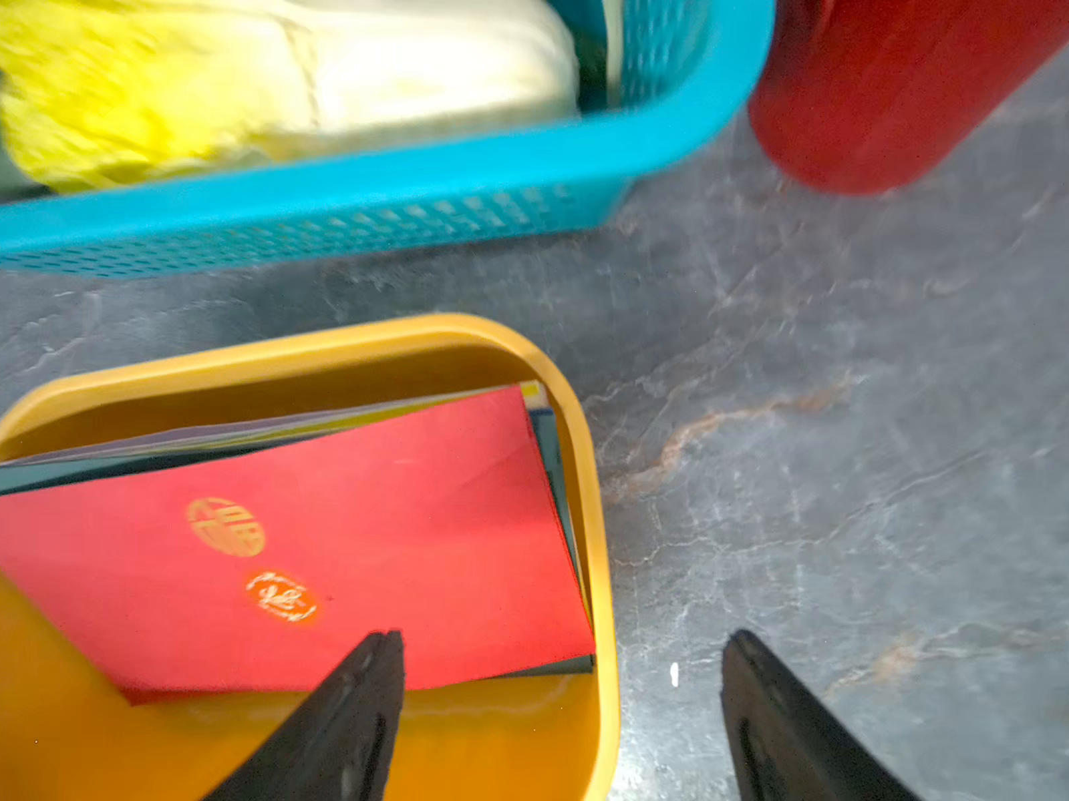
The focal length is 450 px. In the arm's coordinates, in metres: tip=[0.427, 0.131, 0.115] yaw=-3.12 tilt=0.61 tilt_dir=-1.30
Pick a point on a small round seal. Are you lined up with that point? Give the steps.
Small round seal: at (280, 599)
Spot straight below the gripper: (586, 596)
Gap right in the image ≈ -0.114 m
Gap up in the image ≈ -0.010 m
Image right, in the arm's axes = (cos(yaw), sin(yaw)) = (cos(-3.12), sin(-3.12)) = (-1.000, -0.022)
Image up, in the arm's axes = (-sin(yaw), cos(yaw)) = (0.022, -1.000)
Move = gap right × image right + gap up × image up = -0.114 × (-1.000, -0.022) + (-0.010) × (0.022, -1.000) = (0.114, 0.013) m
New position = tip + move = (0.427, 0.131) + (0.114, 0.013) = (0.541, 0.144) m
Distance to move = √(0.114² + 0.013²) = 0.115 m
Lined up (within 0.02 m)? 0.115 ≥ 0.02, so no
